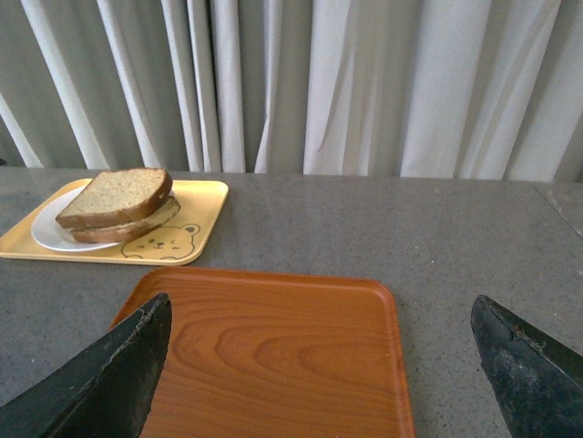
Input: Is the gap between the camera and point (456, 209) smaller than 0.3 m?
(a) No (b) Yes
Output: a
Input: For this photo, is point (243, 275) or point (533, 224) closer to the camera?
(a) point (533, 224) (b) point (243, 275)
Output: b
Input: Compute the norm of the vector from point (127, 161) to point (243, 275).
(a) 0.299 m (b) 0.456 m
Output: b
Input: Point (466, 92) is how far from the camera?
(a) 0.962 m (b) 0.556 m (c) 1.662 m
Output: b
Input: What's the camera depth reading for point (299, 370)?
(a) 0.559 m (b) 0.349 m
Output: b
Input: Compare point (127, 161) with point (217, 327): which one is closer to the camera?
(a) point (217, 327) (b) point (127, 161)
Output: a
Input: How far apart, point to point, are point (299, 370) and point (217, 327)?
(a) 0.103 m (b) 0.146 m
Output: a
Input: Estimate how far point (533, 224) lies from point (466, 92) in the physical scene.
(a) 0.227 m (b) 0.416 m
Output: a
